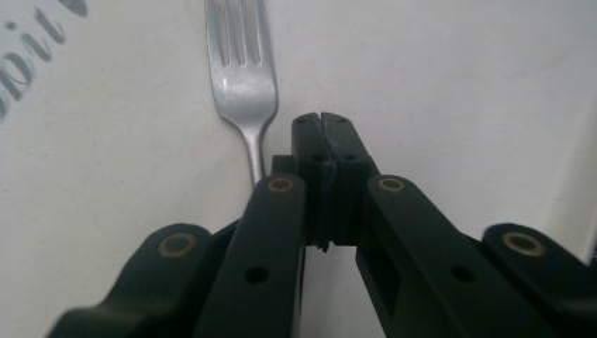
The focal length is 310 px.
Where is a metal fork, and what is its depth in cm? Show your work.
Position in the image: (241, 61)
Edges: (214, 94), (274, 86)
Span in the image = √((274 − 214)² + (94 − 86)²) = 61 px
Actual span ≈ 2.4 cm
Distance = focal length × actual span ÷ span in the image = 310 × 2.4 ÷ 61 = 12.2 cm
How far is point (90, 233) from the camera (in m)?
0.107
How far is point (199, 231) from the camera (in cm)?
6.8
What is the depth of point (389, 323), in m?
0.071
